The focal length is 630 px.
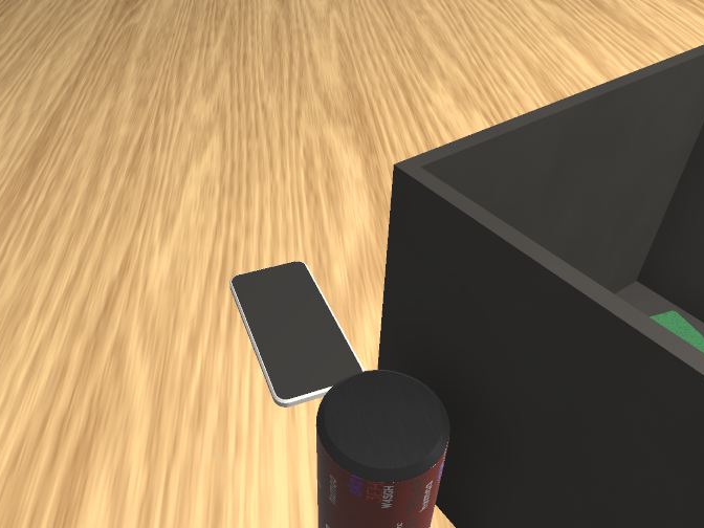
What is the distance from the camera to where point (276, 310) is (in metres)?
0.525

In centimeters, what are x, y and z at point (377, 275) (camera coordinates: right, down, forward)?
(2.3, 1.0, 57.6)

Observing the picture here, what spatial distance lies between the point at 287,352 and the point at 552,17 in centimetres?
88.4

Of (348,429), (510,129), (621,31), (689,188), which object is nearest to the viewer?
(348,429)

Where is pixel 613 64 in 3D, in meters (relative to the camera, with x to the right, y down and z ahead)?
(0.387, -0.296, 0.951)

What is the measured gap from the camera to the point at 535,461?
0.300 meters

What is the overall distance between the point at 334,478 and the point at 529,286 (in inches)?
5.19

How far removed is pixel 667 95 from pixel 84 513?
46.1 cm

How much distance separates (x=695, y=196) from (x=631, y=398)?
0.326m

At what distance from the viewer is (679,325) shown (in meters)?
0.490

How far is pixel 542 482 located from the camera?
0.992 feet

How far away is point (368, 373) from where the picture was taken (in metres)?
0.330

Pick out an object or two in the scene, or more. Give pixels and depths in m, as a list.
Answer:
- phone [292,332]: 0.506 m
- can [379,452]: 0.294 m

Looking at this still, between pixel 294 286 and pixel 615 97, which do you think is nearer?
pixel 615 97

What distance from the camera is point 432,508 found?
334mm

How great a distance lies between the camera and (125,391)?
466mm

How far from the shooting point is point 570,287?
24.1cm
